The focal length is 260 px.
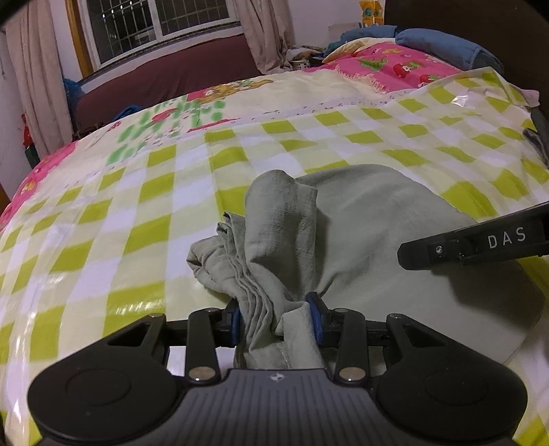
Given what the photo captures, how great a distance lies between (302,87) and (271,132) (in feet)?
1.064

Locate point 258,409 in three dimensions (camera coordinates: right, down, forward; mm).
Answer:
(-4, 39, 47)

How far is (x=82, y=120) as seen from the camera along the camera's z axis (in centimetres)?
144.8

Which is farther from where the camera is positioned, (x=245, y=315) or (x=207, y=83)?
(x=207, y=83)

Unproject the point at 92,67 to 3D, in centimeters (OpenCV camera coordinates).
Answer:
(-159.1, -146.0, 139.0)

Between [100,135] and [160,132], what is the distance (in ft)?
1.546

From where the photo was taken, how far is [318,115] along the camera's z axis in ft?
1.530

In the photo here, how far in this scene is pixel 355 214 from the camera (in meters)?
0.183

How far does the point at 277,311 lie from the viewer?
123mm

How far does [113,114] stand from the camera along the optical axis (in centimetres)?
149.7

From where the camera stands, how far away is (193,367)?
0.202ft

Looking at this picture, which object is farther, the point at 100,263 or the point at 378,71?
the point at 378,71

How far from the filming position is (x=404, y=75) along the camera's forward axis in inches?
21.53

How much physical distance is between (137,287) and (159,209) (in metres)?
0.122

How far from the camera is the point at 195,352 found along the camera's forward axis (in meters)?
0.070

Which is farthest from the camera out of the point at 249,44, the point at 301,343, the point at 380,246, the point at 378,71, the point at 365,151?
the point at 249,44

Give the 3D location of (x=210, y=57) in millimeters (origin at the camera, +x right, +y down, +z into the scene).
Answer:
(-489, -1329, 1504)

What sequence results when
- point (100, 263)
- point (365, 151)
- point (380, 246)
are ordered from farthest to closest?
point (365, 151)
point (100, 263)
point (380, 246)

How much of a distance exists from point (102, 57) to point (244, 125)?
7.363 feet

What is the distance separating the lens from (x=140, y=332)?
81 mm

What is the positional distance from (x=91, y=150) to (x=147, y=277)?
69.4 cm

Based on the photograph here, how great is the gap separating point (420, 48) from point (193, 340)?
940 mm
